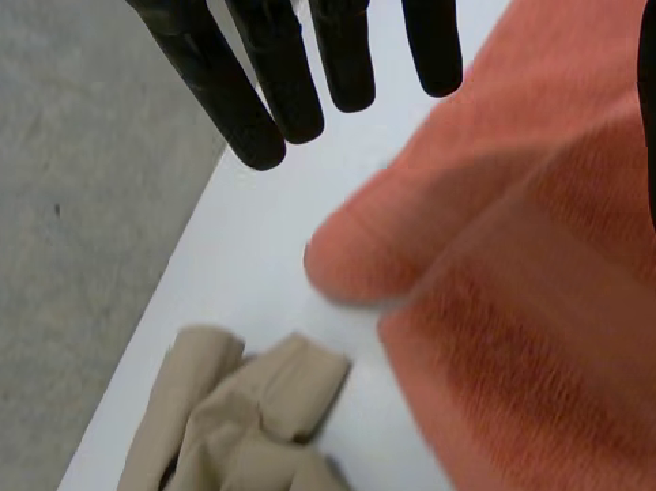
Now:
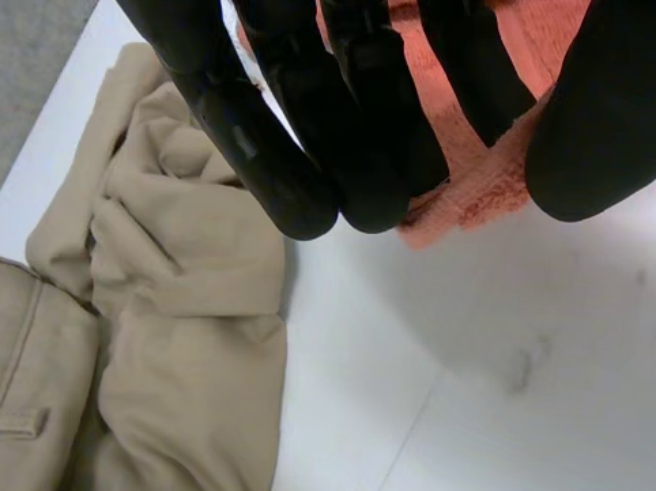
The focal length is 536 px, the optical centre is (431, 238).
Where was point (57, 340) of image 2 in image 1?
out of view
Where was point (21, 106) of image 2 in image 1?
[90, 378]
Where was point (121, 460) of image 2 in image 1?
out of view
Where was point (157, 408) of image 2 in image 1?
out of view
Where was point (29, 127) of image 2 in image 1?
[98, 399]
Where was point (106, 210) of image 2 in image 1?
out of view
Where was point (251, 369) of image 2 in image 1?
out of view
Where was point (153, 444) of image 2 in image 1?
out of view
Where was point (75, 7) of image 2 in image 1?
[149, 264]
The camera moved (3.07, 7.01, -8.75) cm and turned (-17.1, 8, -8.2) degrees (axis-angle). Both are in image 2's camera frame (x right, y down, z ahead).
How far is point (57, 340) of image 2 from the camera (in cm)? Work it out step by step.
In image 1: out of view, so can't triangulate
Depth by eye ≈ 25.9 cm
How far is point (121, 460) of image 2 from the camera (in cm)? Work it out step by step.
In image 1: out of view, so can't triangulate
Depth by eye ≈ 24.1 cm
